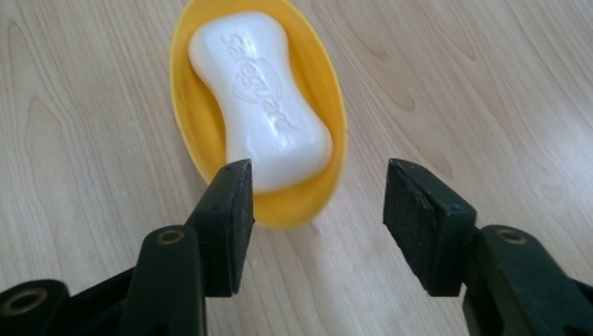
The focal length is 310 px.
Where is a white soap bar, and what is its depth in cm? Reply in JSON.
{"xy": [279, 136], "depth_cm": 14.0}
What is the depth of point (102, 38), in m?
0.203
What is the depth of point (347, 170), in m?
0.189
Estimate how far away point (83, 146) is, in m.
0.183
